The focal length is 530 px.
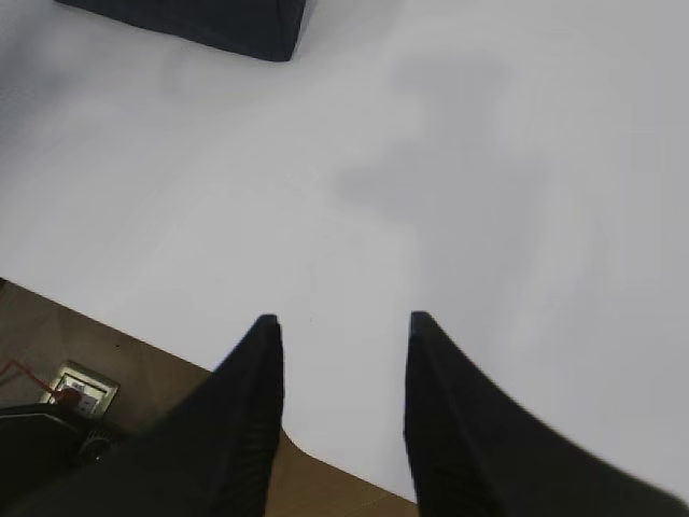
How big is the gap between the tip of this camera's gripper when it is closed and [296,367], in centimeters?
31.1

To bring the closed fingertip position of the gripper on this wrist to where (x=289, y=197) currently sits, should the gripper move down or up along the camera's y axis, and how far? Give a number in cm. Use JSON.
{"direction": "up", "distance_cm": 6.2}

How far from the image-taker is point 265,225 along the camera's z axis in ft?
1.507

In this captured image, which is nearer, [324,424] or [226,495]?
[226,495]

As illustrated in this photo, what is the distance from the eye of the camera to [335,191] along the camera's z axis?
0.475m

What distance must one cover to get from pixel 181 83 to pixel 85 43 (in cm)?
10.2

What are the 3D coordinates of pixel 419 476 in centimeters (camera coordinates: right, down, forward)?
(1.4, 4.6, 10.4)

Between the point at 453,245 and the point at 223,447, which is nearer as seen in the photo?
the point at 223,447

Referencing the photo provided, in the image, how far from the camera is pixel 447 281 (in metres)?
0.452

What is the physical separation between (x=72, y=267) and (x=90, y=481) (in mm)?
423

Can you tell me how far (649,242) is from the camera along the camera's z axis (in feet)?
1.559

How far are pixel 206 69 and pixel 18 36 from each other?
18.2 centimetres

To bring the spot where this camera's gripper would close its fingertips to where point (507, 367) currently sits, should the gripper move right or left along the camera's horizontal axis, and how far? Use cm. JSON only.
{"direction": "right", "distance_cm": 13.1}

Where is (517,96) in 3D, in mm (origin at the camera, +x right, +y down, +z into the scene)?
(167, -140, 520)

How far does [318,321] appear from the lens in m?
0.434

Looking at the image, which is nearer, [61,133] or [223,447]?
[223,447]

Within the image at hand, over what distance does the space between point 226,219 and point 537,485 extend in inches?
16.57

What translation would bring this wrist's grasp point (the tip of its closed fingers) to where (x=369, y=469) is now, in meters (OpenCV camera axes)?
(0.018, 0.147, 0.277)

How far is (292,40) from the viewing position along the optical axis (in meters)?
0.500

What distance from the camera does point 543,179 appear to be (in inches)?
19.33

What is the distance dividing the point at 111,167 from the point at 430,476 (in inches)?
17.67

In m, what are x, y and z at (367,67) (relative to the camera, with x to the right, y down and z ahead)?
(0.021, -0.169, 0.522)

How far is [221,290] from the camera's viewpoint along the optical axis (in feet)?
1.437

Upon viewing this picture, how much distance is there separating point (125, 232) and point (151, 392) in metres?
0.828

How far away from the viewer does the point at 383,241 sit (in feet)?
1.512
